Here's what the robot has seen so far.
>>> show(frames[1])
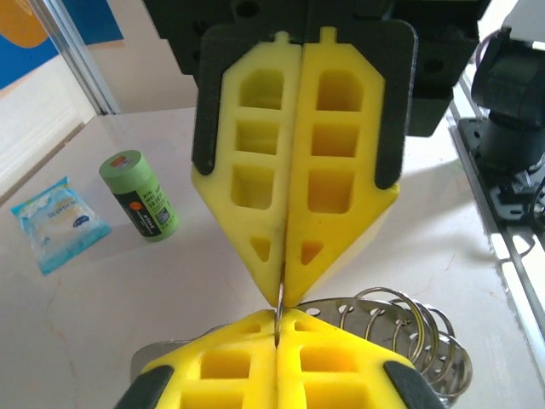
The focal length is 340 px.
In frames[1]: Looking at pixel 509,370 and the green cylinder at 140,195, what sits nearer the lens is pixel 509,370.
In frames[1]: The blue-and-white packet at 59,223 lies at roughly 46.2 centimetres from the camera.
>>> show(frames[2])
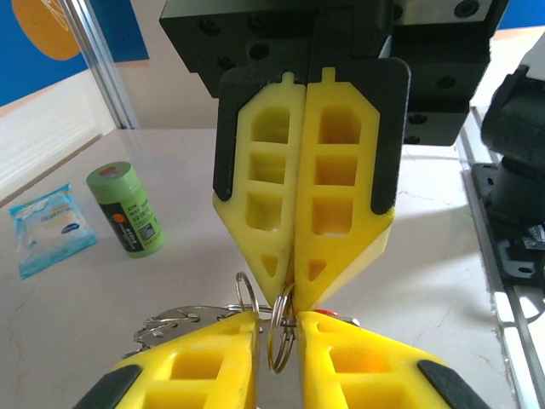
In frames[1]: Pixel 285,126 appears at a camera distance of 7.9 centimetres.
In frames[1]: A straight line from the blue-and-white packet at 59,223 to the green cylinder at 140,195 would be 18.0 centimetres long.
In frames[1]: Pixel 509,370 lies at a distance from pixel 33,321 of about 45.6 centimetres.
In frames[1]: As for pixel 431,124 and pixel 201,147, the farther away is pixel 431,124.
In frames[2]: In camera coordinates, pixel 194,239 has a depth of 41.5 centimetres.
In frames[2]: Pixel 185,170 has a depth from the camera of 56.3 centimetres.
